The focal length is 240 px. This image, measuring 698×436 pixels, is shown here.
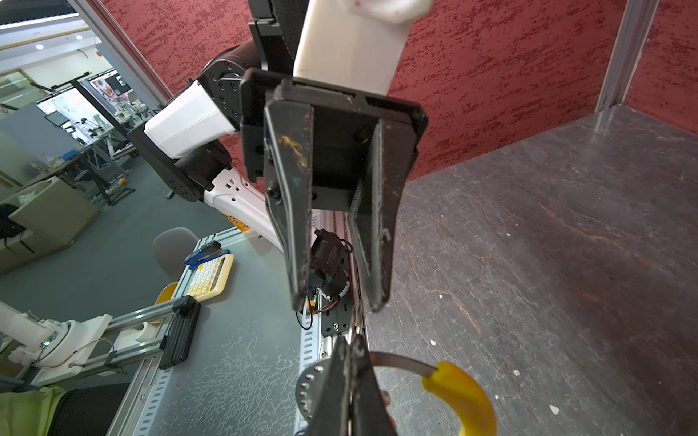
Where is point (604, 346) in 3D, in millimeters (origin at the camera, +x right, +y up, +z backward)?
(353, -172, -332)

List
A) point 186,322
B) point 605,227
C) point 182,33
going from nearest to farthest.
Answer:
point 605,227
point 182,33
point 186,322

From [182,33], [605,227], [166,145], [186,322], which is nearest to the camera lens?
[166,145]

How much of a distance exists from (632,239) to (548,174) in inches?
7.35

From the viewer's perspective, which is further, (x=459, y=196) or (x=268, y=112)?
(x=459, y=196)

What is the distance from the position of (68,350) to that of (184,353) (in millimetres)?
378

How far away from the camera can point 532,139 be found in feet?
2.06

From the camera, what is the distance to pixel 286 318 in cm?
54.8

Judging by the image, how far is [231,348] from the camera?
547mm

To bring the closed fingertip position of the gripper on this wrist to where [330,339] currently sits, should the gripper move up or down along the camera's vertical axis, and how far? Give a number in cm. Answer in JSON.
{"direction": "down", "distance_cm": 18.3}

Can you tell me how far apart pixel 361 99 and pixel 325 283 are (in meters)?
0.38

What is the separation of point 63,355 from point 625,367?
116.5cm

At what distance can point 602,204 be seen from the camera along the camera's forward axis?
458mm

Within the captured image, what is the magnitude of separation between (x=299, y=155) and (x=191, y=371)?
25.61 inches

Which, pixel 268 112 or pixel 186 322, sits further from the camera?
pixel 186 322

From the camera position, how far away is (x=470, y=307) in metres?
0.42

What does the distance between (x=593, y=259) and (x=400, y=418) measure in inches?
15.47

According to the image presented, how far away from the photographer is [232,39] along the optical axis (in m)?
0.52

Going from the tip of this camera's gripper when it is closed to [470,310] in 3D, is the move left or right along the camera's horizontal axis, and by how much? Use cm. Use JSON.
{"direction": "right", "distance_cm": 21.8}

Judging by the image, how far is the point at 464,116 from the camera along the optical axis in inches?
25.50

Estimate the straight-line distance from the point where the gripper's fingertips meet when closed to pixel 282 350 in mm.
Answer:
477

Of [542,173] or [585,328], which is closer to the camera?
[585,328]

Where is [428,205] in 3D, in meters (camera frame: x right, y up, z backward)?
(0.210, 0.014, -0.613)

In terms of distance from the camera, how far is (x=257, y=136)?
0.472ft

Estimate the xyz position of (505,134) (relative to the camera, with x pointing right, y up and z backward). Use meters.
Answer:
(0.452, 0.202, -0.689)

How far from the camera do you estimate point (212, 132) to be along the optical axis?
0.28 m

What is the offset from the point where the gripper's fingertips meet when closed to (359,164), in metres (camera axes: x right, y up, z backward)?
(0.010, 0.077, -0.053)
